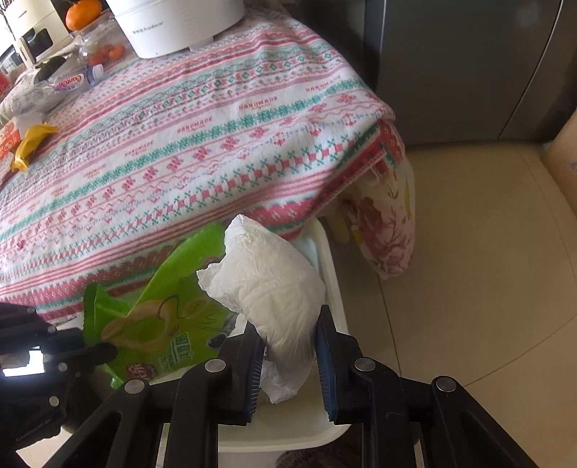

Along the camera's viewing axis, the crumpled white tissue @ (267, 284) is 3.9 inches out.
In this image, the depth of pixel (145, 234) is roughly 7.8 inches.
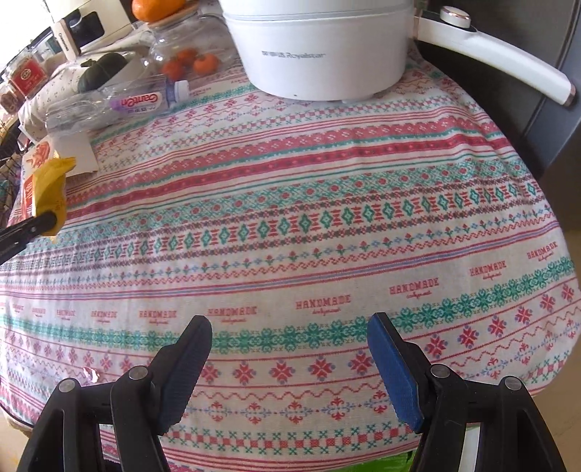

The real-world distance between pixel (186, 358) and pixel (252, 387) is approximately 3.9 inches.
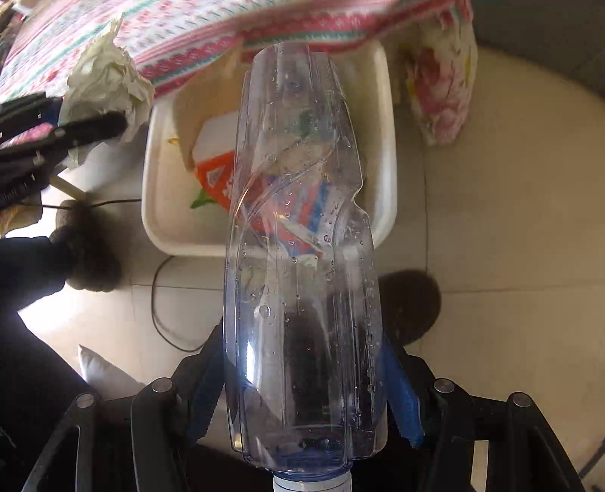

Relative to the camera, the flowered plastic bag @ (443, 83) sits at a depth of 8.4 inches.
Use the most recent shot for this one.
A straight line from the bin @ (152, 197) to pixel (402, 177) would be 16.3 inches long.
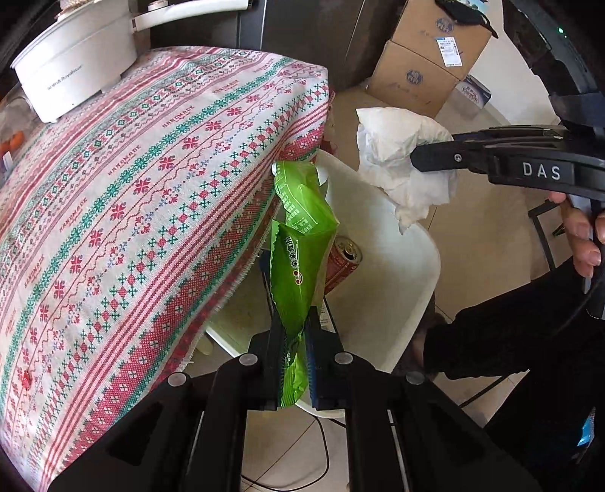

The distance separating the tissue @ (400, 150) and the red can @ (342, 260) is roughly 8.3 inches.
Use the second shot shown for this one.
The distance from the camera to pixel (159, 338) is 7.0 inches.
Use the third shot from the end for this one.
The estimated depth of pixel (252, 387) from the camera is 6.1 inches.
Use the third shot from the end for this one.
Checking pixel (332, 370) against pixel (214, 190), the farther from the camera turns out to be pixel (214, 190).
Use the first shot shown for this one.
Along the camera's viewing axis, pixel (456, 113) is 16.7 inches out.
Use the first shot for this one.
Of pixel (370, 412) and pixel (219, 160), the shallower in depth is pixel (370, 412).
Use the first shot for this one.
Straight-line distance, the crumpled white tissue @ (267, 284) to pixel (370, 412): 2.5 inches.
